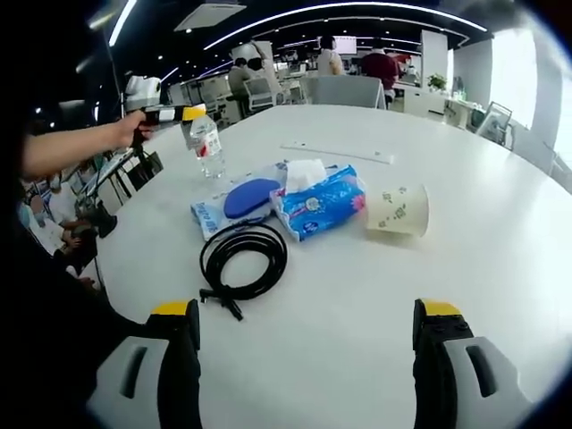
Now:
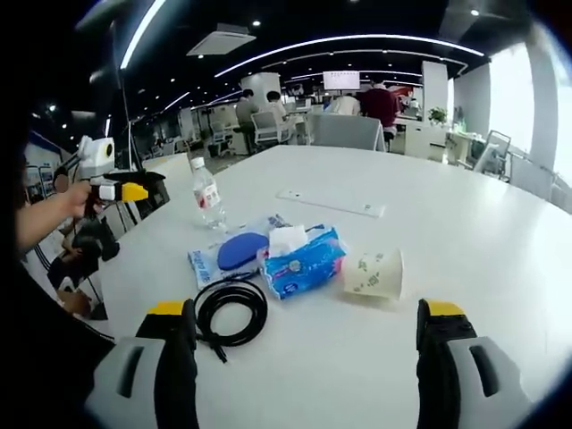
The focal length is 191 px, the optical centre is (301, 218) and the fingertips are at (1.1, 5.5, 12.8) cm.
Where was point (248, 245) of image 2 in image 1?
[257, 190]
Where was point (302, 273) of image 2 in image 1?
[320, 211]
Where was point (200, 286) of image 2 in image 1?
[206, 237]
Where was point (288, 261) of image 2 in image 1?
[305, 199]
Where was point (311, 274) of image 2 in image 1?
[331, 212]
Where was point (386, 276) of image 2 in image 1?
[413, 208]
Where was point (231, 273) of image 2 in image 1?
[240, 220]
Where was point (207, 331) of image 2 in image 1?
[218, 284]
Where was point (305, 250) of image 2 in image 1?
[323, 186]
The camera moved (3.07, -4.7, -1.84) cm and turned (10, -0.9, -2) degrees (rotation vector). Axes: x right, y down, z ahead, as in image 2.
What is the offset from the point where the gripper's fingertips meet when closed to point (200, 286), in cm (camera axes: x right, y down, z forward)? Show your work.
Same point in image 1: (206, 237)
Lens distortion: too large to triangulate
Depth by eye ≈ 28.3 cm
Right of the camera ≈ -17.6 cm
Down from the camera ≈ 11.8 cm
Offset = (right, down, depth) - fingertips = (-17.6, 11.8, 28.3) - (1.1, 5.5, 12.8) = (-18.7, 6.3, 15.5) cm
Would the fingertips close on that exact spot? no
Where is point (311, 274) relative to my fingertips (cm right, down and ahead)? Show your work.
Same point in image 1: (331, 212)
Lens distortion: too large to triangulate
Depth by eye ≈ 28.6 cm
Right of the camera ≈ 1.6 cm
Down from the camera ≈ 8.7 cm
Offset = (right, down, depth) - fingertips = (1.6, 8.7, 28.6) - (1.1, 5.5, 12.8) = (0.5, 3.2, 15.8) cm
Would the fingertips close on that exact spot? no
